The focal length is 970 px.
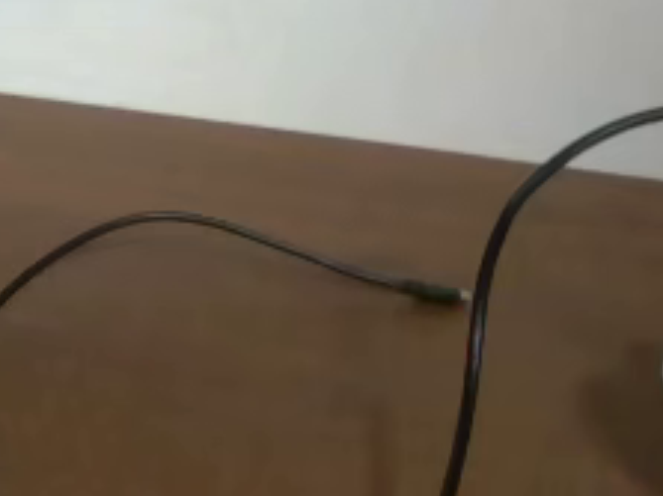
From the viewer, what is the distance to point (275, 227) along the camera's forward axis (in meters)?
0.524

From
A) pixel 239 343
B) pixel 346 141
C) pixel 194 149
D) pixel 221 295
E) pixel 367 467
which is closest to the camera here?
pixel 367 467

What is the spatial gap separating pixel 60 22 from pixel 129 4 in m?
0.048

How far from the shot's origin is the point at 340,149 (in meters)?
0.621

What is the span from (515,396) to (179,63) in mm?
313

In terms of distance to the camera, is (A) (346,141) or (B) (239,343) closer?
(B) (239,343)

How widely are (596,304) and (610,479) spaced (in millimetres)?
130

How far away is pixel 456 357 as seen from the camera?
0.446 metres

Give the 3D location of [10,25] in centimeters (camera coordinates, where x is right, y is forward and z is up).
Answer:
(-21.0, 60.6, 14.8)

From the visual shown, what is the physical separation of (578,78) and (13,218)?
0.346 m

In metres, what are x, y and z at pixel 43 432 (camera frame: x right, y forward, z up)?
(-0.109, 0.355, -0.071)

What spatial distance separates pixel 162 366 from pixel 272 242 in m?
0.122

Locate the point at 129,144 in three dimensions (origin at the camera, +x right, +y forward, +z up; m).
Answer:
(-0.125, 0.587, 0.065)

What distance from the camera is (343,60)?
2.030ft

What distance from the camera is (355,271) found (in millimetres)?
492

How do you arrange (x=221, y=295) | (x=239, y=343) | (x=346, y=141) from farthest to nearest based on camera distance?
(x=346, y=141)
(x=221, y=295)
(x=239, y=343)

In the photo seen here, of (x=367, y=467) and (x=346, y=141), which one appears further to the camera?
(x=346, y=141)

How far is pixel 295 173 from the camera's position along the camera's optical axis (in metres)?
0.587

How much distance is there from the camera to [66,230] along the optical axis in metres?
0.486

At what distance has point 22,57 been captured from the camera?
2.027ft

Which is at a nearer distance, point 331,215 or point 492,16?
point 331,215

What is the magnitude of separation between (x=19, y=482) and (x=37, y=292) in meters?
0.124

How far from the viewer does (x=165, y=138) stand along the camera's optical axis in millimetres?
604
